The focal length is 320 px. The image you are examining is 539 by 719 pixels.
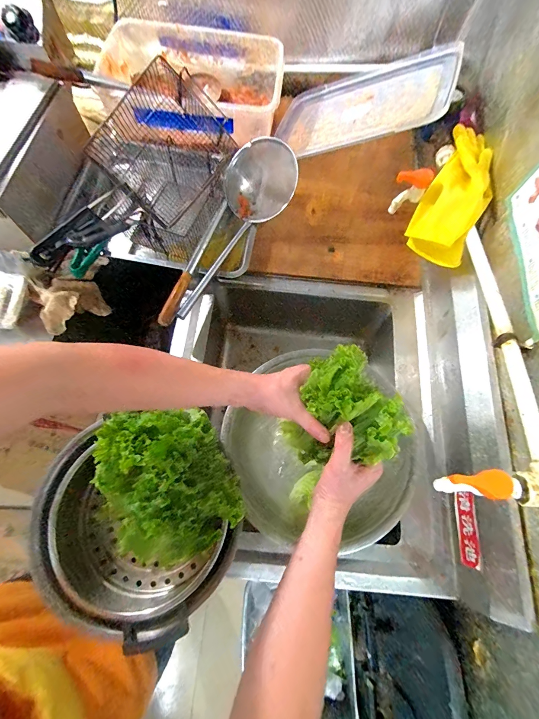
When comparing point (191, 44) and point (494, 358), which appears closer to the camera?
point (494, 358)

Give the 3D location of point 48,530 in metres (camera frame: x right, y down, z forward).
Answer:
(-0.298, 0.232, 0.438)

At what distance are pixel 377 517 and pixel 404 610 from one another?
405 mm

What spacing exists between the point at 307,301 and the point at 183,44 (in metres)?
0.678

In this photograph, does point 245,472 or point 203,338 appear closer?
point 245,472

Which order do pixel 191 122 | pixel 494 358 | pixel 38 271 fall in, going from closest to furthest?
pixel 494 358, pixel 38 271, pixel 191 122

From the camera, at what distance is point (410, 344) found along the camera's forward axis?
705mm

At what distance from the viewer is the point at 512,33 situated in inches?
21.79

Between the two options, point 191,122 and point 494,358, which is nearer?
point 494,358

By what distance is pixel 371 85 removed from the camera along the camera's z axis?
75.0 cm

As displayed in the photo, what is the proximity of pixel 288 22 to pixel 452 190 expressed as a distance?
1.925ft

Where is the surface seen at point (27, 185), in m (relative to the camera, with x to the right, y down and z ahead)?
(-0.454, -0.327, 0.610)

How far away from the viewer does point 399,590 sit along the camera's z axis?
0.535 m

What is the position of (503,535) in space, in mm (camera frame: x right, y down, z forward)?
(344, 258, 468)

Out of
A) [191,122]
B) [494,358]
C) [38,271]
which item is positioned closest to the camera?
[494,358]

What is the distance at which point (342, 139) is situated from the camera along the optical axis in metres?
0.707

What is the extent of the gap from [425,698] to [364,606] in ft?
0.639

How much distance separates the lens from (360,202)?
2.578 ft

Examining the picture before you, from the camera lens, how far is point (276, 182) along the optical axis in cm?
71.3

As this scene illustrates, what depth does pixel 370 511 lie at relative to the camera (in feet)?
1.892

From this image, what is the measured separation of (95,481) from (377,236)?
2.462 ft

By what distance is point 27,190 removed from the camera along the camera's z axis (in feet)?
2.005

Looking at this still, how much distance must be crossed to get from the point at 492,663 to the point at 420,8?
1236 millimetres
